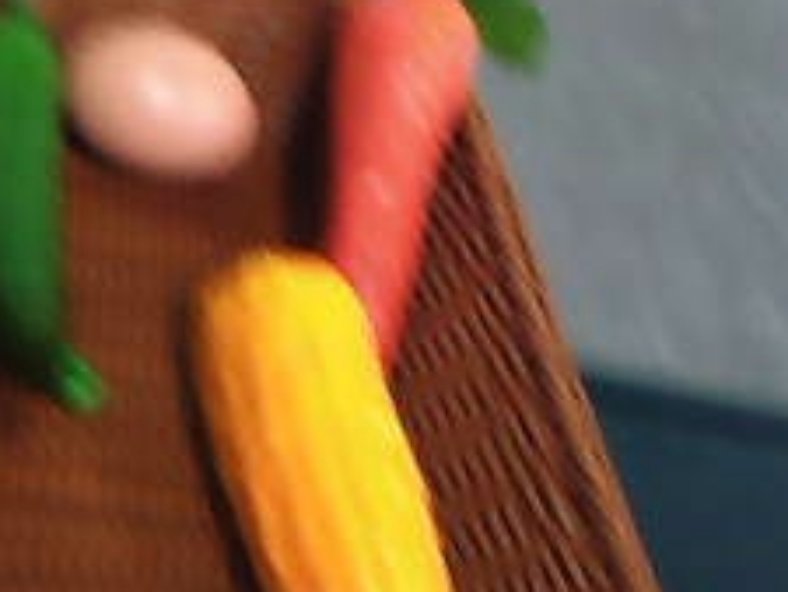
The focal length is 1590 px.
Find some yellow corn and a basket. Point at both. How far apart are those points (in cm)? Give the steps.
Yellow corn: pixel (309, 443), depth ≈ 38.7 cm
Basket: pixel (40, 551), depth ≈ 38.6 cm
Difference in the image plane ≈ 7.1 cm
Depth difference = 38.7 - 38.6 = 0.1 cm
Straight-line distance = √(difference in the image plane² + depth difference²) = √(7.1² + 0.1²) = 7.1 cm
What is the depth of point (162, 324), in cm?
45.4
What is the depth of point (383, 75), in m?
0.474
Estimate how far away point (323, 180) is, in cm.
51.6
